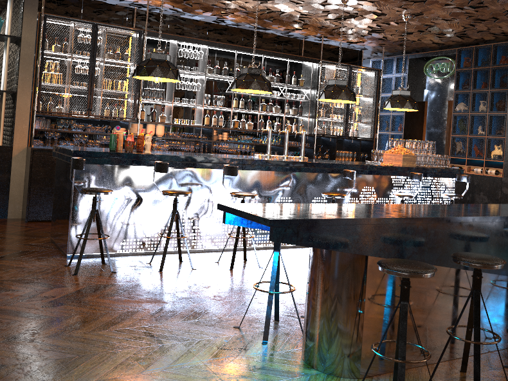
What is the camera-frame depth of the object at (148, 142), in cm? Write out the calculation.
Opposite edges: (148, 133), (146, 153)
Physical span parallel to the image plane ≈ 23.5 cm
Span in the image = √((148 - 146)² + (153 - 133)²) = 20 px
Focal length ≈ 570 px
Distance = focal length × physical span / span in the image = 570 × 23.5 / 20 = 669.8 cm
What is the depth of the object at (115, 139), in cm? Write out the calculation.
Opposite edges: (115, 127), (115, 152)
Physical span parallel to the image plane ≈ 28.5 cm
Span in the image = 152 - 127 = 25 px
Distance = focal length × physical span / span in the image = 570 × 28.5 / 25 = 649.8 cm
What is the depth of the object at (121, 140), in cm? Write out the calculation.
Opposite edges: (121, 126), (116, 152)
Physical span parallel to the image plane ≈ 30.7 cm
Span in the image = √((121 - 116)² + (152 - 126)²) = 26 px
Distance = focal length × physical span / span in the image = 570 × 30.7 / 26 = 673.0 cm
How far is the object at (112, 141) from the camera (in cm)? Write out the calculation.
Opposite edges: (114, 131), (112, 152)
Physical span parallel to the image plane ≈ 23.5 cm
Span in the image = √((114 - 112)² + (152 - 131)²) = 21 px
Distance = focal length × physical span / span in the image = 570 × 23.5 / 21 = 637.9 cm
